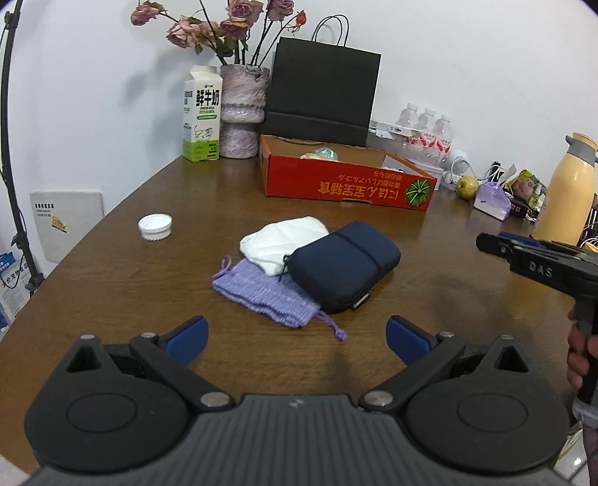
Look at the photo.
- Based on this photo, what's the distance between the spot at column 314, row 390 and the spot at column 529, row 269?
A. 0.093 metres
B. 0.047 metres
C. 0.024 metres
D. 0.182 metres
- D.
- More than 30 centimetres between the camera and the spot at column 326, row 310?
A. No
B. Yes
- A.
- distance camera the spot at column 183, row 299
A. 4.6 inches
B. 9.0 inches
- B.
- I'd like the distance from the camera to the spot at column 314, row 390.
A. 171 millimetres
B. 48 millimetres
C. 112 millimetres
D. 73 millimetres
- A.
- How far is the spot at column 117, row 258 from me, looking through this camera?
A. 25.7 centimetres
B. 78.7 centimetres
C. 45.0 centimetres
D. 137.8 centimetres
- A.
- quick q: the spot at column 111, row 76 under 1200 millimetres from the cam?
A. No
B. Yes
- B.
